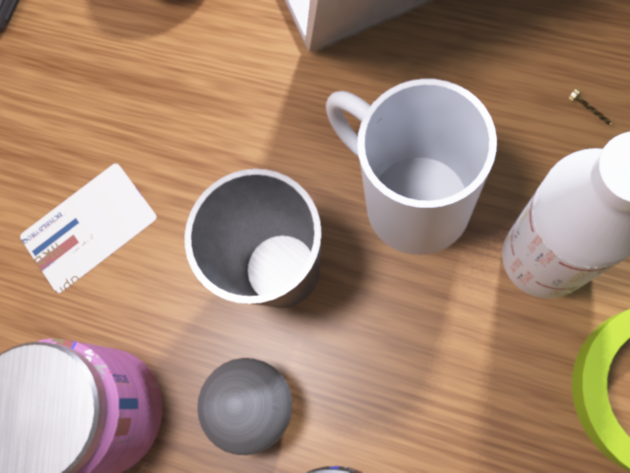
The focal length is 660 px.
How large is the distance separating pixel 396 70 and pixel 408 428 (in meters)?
0.245

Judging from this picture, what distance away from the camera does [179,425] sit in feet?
1.407

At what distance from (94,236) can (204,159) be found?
0.094 m

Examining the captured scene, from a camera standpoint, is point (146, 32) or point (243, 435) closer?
point (243, 435)

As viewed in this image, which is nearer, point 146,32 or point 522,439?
point 522,439

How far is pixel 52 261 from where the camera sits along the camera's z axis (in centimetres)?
46.6

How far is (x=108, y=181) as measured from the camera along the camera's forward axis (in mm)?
476

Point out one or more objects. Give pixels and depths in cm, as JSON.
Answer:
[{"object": "jar", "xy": [61, 410], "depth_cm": 34.3}, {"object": "bottle", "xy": [590, 215], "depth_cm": 29.1}, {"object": "ball", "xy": [244, 406], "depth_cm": 37.2}]

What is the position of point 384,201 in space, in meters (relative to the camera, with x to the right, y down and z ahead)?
(0.037, -0.018, 0.348)

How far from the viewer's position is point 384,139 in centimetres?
39.7

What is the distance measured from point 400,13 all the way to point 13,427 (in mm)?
363

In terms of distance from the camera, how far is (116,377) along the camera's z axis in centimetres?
36.9

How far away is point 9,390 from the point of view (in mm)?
349

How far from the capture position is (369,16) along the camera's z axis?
433mm

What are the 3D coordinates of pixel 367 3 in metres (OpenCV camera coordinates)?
(0.031, -0.136, 0.387)

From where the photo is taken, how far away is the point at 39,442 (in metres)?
0.340

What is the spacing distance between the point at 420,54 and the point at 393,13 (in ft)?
0.114

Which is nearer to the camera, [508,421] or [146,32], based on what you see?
[508,421]
